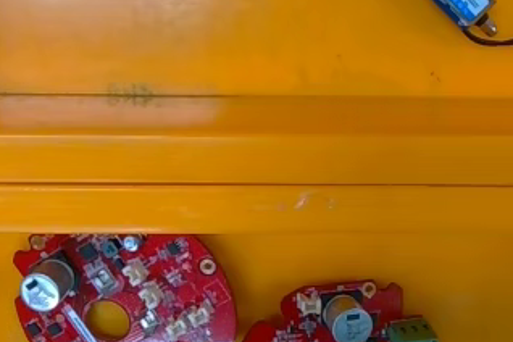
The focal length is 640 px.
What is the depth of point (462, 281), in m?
0.269
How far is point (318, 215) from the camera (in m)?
0.194
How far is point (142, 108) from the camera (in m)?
0.236
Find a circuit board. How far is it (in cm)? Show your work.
Pixel: (178, 302)
Edge pixels: (21, 325), (234, 325)
Size in the image = 234 − 21 = 213 px
Real size ≈ 9.0 cm
Distance = focal length × real size / size in the image = 640 × 9.0 / 213 = 27.0 cm
